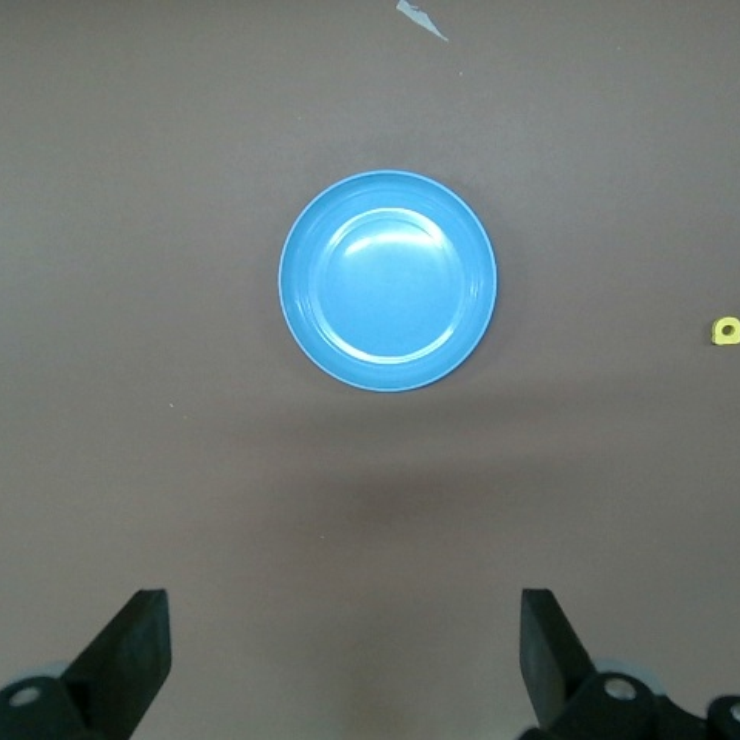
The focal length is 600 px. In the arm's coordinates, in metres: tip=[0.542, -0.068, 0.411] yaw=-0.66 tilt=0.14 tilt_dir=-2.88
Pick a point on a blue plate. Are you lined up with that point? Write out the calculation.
Blue plate: pixel (387, 262)
Where the gripper would land: (409, 356)
Gap right in the image ≈ -0.019 m
Gap up in the image ≈ 0.088 m
Image right, in the arm's axes = (cos(yaw), sin(yaw)) = (cos(-0.66), sin(-0.66)) = (0.790, -0.613)
Image up, in the arm's axes = (-sin(yaw), cos(yaw)) = (0.613, 0.790)
Move = gap right × image right + gap up × image up = -0.019 × (0.790, -0.613) + 0.088 × (0.613, 0.790) = (0.039, 0.081) m
Target = tip + move = (0.542, -0.068) + (0.039, 0.081) = (0.581, 0.013) m
Distance to move = √(0.039² + 0.081²) = 0.090 m
Lined up (within 0.02 m)? 0.090 ≥ 0.02, so no
